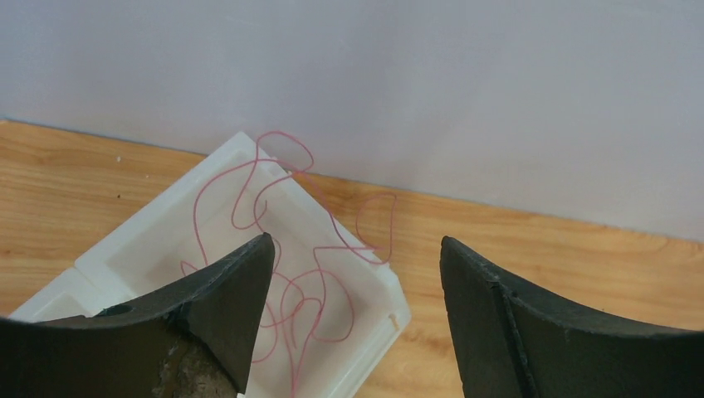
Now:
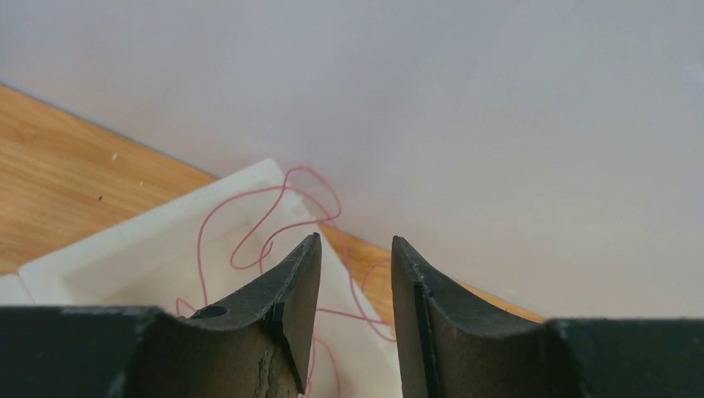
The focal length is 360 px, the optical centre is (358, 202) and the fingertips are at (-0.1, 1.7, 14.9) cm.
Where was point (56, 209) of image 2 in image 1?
[87, 213]
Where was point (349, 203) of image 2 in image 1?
[322, 152]
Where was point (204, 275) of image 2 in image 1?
[203, 245]
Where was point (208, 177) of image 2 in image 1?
[199, 157]
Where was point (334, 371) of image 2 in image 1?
[343, 292]
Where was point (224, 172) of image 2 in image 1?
[209, 150]
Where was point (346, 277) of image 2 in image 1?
[329, 218]
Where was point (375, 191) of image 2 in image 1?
[340, 138]
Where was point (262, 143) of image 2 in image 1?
[231, 120]
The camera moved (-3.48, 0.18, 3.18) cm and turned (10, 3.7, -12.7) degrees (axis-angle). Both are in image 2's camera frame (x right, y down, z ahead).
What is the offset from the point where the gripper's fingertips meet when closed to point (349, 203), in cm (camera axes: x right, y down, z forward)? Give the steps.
Match in image 1: (322, 152)
Lens distortion: small
With the camera's turn undone = (322, 152) rotated by (-10, -3.7, 12.7) degrees = (304, 205)
Shift in x = 304 - 349 = -45 px
Pixels from centre = 304 - 358 = -54 px
Depth = (focal length * move right - pixels from centre * move ahead) / shift = (360 * (-3.48) - (-54) * 3.18) / (-45) = (-1252.8 - (-171.72)) / (-45) = -1081.08 / (-45) = 24.0 cm
Right of the camera = (x - centre x) * depth / focal length = (349 - 358) * 24.0 / 360 = -0.6 cm
Down from the camera = (y - centre y) * depth / focal length = (203 - 202) * 24.0 / 360 = 0.1 cm
From the fingertips = (right, down, depth) - fingertips = (-0.6, 0.1, 24.0) - (-0.1, 1.7, 14.9) = (-0.5, -1.6, 9.1) cm
Between the fingers? no
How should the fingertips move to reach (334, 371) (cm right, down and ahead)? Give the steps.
Match in image 1: (343, 292)
Lens distortion: small
With the camera's turn undone = (343, 292) rotated by (-10, -3.7, 12.7) degrees = (290, 354)
Shift in x = 290 - 334 = -44 px
Pixels from centre = 290 - 358 = -68 px
Depth = (focal length * move right - pixels from centre * move ahead) / shift = (360 * (-3.48) - (-68) * 3.18) / (-44) = (-1252.8 - (-216.24)) / (-44) = -1036.56 / (-44) = 23.6 cm
Right of the camera = (x - centre x) * depth / focal length = (334 - 358) * 23.6 / 360 = -1.6 cm
Down from the camera = (y - centre y) * depth / focal length = (371 - 202) * 23.6 / 360 = 11.1 cm
From the fingertips = (right, down, depth) - fingertips = (-1.6, 11.1, 23.6) - (-0.1, 1.7, 14.9) = (-1.5, 9.4, 8.7) cm
Between the fingers? no
